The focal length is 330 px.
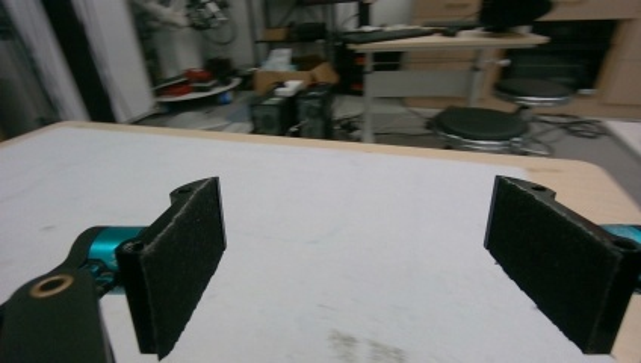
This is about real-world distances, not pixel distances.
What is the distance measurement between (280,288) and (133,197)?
0.786ft

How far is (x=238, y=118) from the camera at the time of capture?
107.76 inches

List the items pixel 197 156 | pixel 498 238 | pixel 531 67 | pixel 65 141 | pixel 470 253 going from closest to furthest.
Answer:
pixel 498 238
pixel 470 253
pixel 197 156
pixel 65 141
pixel 531 67

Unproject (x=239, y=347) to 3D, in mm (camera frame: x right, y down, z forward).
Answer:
(-54, 111, 218)

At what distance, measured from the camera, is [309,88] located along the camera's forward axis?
6.551ft

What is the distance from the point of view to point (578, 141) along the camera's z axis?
211.4 cm

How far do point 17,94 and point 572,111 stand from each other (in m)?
3.70

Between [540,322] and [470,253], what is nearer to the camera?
[540,322]

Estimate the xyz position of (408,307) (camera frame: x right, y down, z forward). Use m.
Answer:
(0.064, 0.093, 0.239)

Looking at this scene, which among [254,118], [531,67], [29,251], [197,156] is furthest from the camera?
[531,67]

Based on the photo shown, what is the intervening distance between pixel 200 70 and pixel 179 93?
30.1 cm

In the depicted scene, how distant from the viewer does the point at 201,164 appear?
45.8 cm

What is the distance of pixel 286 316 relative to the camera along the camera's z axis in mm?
237

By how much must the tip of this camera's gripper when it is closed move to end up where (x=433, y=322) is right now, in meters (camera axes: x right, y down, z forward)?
(0.069, 0.092, 0.114)

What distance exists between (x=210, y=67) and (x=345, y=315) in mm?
3522

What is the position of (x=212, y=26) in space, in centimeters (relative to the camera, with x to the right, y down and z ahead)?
(-97.2, -138.8, 294.0)

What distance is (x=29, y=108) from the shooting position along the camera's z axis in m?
1.99

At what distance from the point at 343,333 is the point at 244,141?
0.38 metres

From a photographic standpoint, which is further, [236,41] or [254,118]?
[236,41]

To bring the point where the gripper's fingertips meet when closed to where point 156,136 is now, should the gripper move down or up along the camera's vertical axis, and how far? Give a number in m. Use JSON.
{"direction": "up", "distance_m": 0.081}

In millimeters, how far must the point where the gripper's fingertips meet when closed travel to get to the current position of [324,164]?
331

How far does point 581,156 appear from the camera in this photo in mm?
1931

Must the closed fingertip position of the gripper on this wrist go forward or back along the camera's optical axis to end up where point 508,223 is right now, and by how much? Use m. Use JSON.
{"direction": "back", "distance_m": 0.021}

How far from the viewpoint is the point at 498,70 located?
236.3 cm

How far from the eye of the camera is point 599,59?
2237mm

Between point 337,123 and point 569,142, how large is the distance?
1512mm

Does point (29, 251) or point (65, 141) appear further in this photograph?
point (65, 141)
